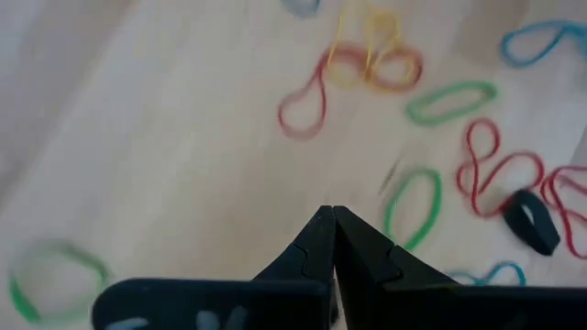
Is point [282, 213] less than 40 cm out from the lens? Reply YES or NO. YES
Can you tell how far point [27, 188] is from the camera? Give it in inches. 8.2 in
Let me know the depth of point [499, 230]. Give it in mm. 243 mm
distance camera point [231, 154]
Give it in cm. 22.6 cm
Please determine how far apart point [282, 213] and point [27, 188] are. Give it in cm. 18.3 cm
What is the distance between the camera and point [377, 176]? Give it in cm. 23.6 cm
